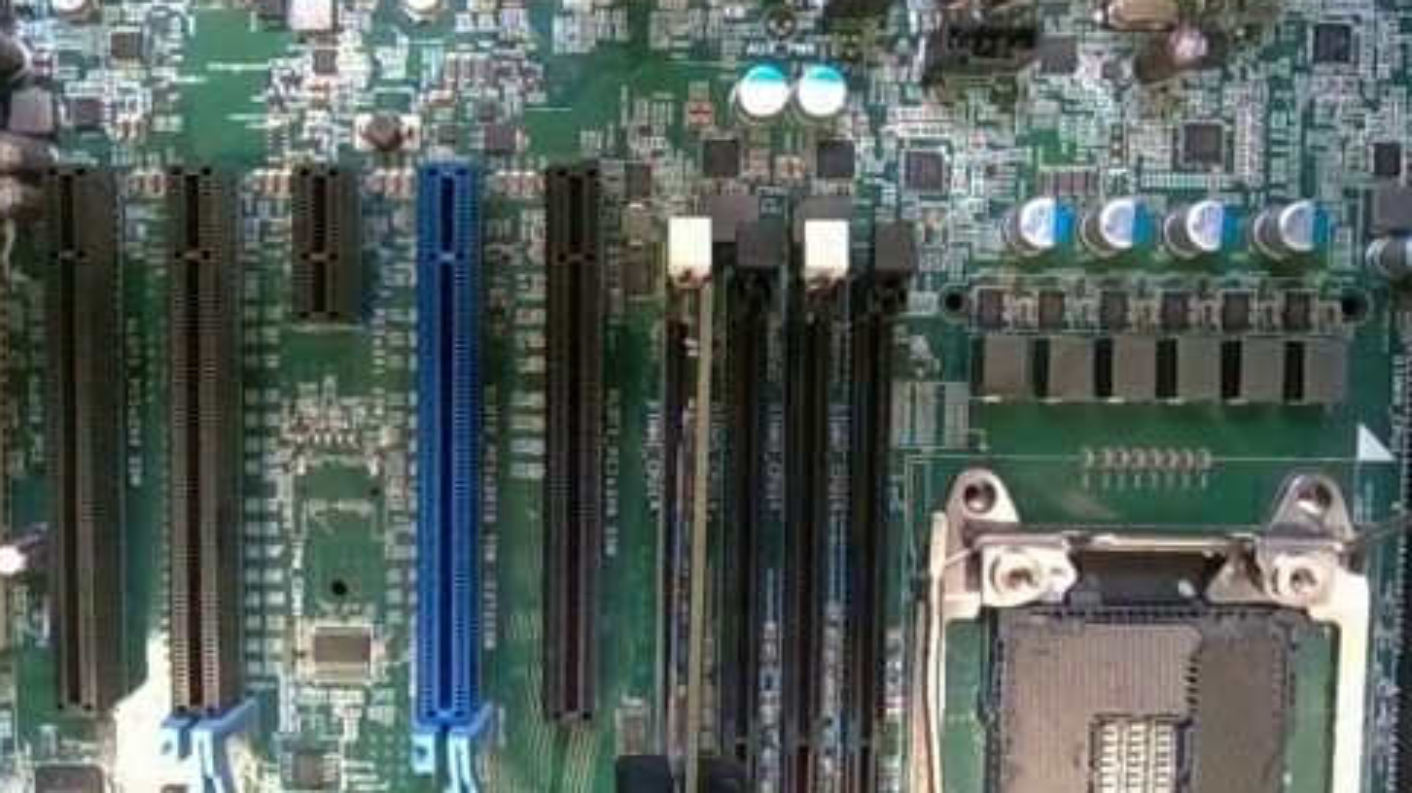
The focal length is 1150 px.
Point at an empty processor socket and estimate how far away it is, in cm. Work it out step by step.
Location: (1142, 753)
Endpoints: (992, 763), (1280, 773)
Size in the image = √((1280 - 992)² + (773 - 763)²) = 288 px
Actual size ≈ 4.9 cm
Depth = focal length × actual size / size in the image = 1150 × 4.9 / 288 = 19.6 cm
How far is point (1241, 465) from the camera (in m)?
0.190
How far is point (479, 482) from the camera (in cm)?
19.2
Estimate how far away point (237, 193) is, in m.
0.191
